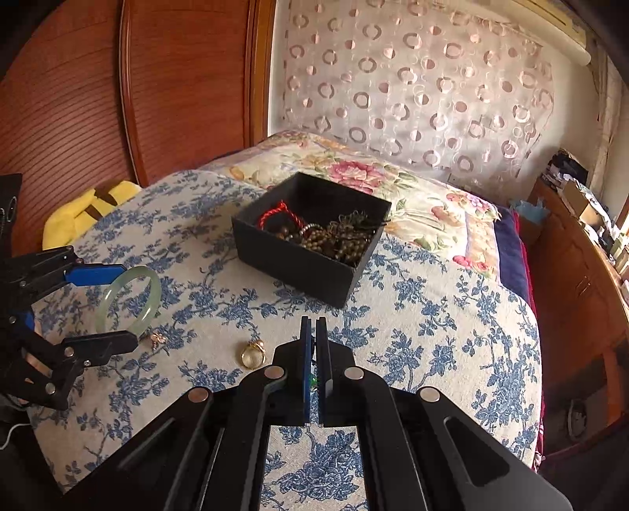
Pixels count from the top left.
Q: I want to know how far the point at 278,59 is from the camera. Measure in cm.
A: approx. 158.1 cm
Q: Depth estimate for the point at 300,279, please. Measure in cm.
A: approx. 22.4 cm
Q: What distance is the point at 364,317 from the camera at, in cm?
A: approx. 22.1 cm
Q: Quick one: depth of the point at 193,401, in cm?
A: approx. 6.0 cm
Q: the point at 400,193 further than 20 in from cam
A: yes
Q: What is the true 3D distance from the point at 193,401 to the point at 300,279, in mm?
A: approx. 168 mm
